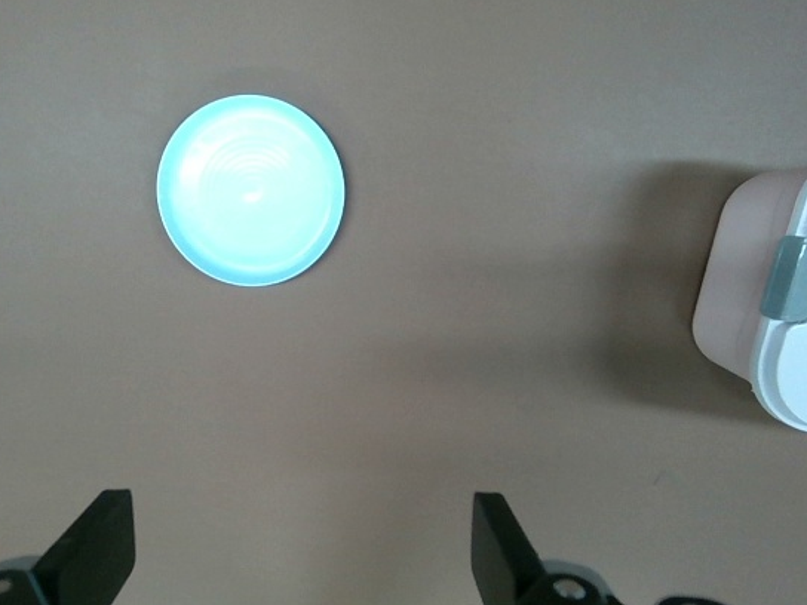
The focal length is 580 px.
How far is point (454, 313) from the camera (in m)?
0.60
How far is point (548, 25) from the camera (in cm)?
54.3
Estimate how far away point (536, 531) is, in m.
0.64
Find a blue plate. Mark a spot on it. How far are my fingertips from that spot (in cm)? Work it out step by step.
Where the fingertips would meet: at (302, 524), depth: about 16.4 cm
Blue plate: at (249, 190), depth: about 57.2 cm
Forward = object depth - fingertip depth = 57.2 - 16.4 = 40.8 cm
Right of the fingertips: about -7.8 cm
Down from the fingertips: about -17.9 cm
Straight-line distance = sqrt(forward^2 + right^2 + down^2) = sqrt(40.8^2 + (-7.8)^2 + (-17.9)^2) = 45.2 cm
